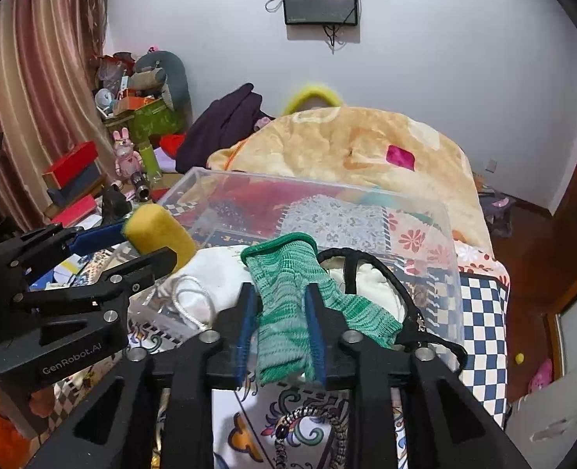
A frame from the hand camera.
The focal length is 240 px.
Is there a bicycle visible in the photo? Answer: No, there is no bicycle visible in the photo.
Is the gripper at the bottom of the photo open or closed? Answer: The gripper is open, with a gap between its jaws.
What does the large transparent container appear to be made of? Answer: Clear plastic
how far apart the white cloth @ (222,275) and point (114,157)
Report lengths in centimetres. Number only. Answer: 175.2
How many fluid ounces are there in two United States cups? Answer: There are 16 United States fluid ounces in two United States cups.
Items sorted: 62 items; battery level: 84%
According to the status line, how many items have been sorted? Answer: A total of 62 items have been sorted.
